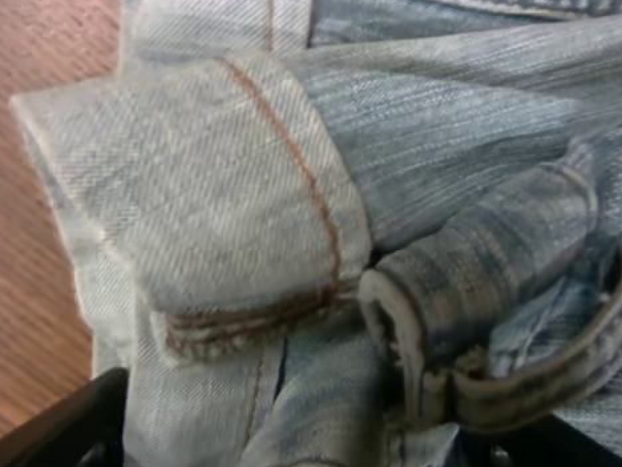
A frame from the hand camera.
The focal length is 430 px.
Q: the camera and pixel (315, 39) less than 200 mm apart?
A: yes
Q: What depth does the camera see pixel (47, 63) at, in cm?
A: 7.7
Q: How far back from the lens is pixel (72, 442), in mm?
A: 68
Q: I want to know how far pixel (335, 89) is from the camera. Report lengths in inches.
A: 3.0
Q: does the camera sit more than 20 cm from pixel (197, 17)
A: no
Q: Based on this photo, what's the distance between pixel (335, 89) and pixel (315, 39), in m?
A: 0.011
